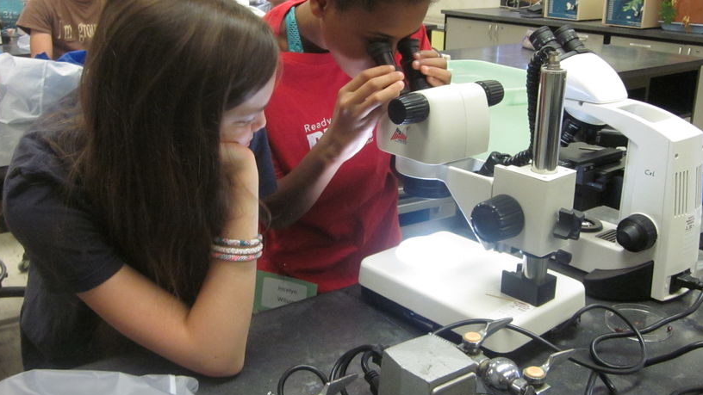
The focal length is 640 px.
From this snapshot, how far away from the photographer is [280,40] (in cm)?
117

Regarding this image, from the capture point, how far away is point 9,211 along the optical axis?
2.48 feet

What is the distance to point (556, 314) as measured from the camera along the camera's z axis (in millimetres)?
811

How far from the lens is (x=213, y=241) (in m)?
0.81

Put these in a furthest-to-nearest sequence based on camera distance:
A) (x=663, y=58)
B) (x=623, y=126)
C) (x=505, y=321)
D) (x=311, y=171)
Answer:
(x=663, y=58) > (x=311, y=171) > (x=623, y=126) > (x=505, y=321)

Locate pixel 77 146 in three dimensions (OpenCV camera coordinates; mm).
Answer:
(-332, -62, 781)

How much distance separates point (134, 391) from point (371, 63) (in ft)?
1.97

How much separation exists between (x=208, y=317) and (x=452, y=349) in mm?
332

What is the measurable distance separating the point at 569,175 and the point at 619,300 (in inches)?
10.8

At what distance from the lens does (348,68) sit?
1.09 m

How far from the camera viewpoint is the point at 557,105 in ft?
2.36

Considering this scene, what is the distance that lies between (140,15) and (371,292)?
1.53 ft

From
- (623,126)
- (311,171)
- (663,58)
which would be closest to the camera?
(623,126)

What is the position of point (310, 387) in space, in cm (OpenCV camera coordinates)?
(-5, 21, 72)

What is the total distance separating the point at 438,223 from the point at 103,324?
1054mm

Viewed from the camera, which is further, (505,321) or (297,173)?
(297,173)

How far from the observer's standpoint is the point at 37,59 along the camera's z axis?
4.89ft

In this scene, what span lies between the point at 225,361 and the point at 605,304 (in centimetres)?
53

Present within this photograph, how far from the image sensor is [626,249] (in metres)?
0.88

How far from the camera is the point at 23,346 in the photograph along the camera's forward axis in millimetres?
947

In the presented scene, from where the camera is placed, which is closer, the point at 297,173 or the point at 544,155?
the point at 544,155

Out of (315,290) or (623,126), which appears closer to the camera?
(623,126)

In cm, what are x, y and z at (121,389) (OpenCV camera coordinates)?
(-22, 19, 63)
